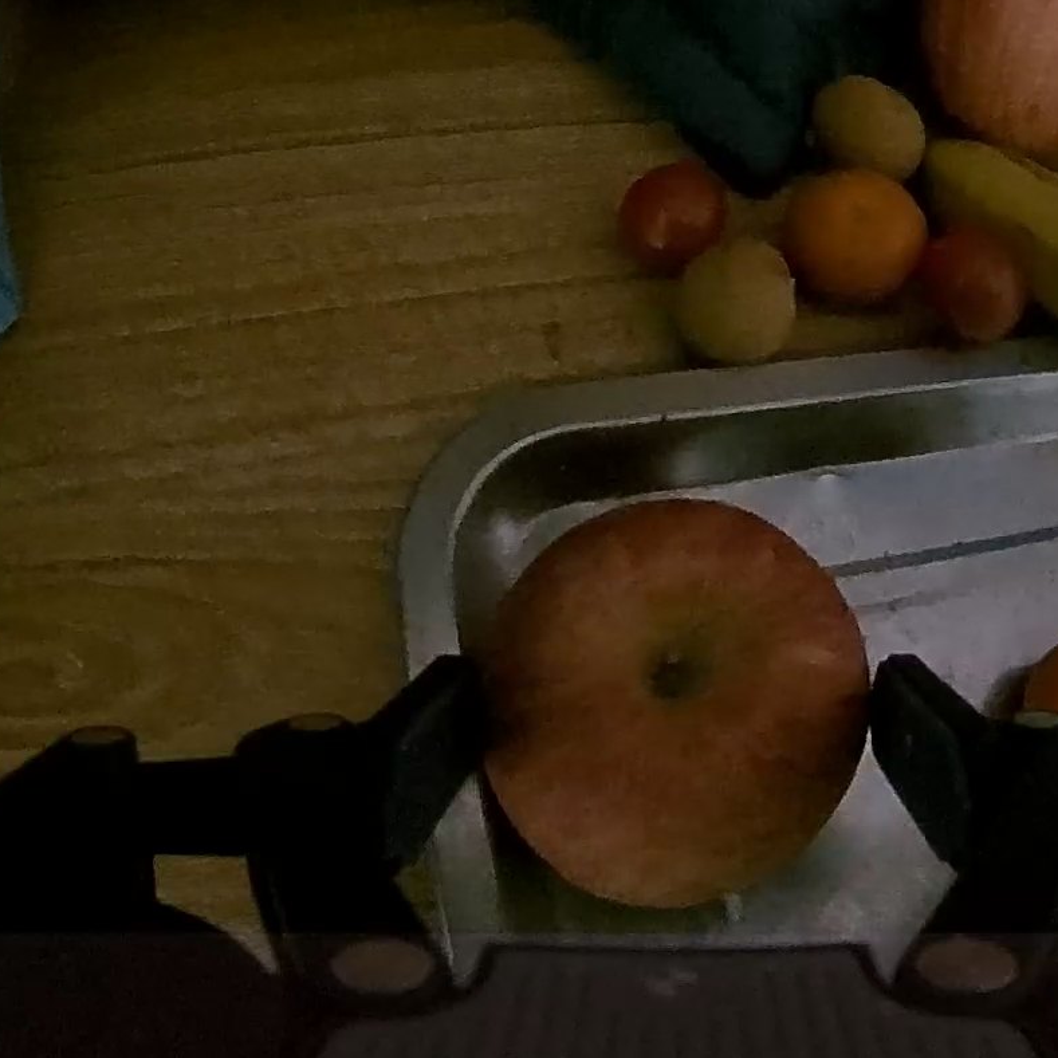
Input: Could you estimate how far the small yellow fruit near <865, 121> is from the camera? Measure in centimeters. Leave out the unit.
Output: 22.4
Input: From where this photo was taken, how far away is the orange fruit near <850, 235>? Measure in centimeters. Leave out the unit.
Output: 21.2
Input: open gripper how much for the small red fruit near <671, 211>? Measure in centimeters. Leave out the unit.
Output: 2.6
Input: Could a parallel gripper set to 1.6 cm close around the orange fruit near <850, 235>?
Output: No.
